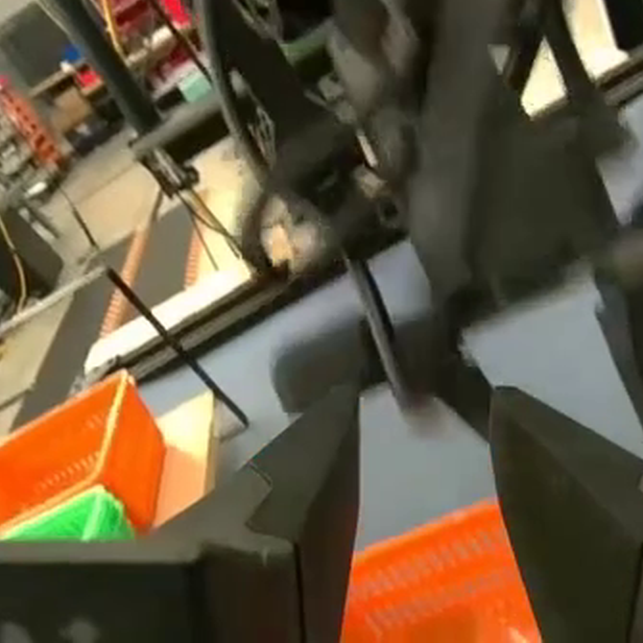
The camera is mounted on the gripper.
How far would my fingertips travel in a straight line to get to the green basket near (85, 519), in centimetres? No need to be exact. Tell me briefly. 32 cm in a straight line.
